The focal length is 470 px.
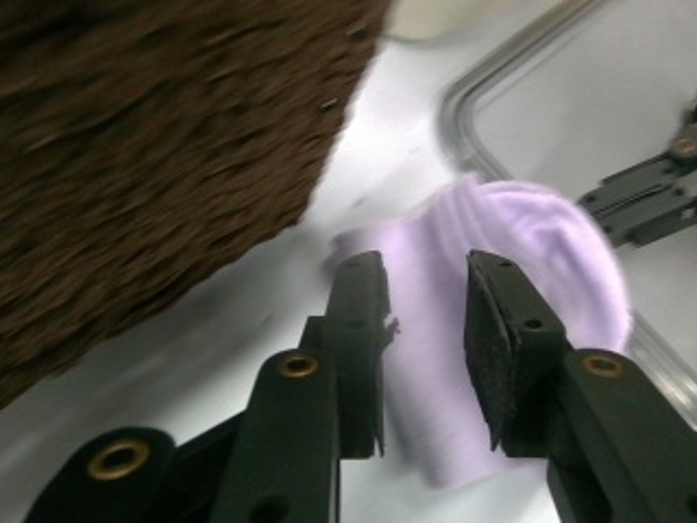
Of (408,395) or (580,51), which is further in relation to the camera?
(580,51)

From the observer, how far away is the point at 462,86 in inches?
8.15

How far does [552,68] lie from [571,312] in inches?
5.51

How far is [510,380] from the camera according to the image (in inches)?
2.76

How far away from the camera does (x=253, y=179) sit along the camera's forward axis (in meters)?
0.11

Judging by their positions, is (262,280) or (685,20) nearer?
(262,280)

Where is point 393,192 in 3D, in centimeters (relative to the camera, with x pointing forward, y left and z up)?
(18.1, -1.7, 2.6)

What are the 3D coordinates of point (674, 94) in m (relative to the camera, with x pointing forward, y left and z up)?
(0.250, -0.181, 0.093)

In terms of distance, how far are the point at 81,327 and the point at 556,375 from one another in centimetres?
10.8

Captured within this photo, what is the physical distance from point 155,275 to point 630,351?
6.87 inches

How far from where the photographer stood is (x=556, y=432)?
0.230 feet

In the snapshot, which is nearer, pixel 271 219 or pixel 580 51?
pixel 271 219

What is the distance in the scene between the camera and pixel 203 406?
0.457 feet

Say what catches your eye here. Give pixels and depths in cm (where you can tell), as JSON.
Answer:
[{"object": "brown wicker basket", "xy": [81, 164], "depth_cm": 6.7}, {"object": "crumpled lilac cloth", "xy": [528, 249]}]

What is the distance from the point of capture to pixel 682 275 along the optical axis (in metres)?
0.20

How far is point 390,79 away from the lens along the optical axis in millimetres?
199

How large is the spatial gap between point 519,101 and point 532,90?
12mm

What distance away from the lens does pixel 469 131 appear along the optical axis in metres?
0.20
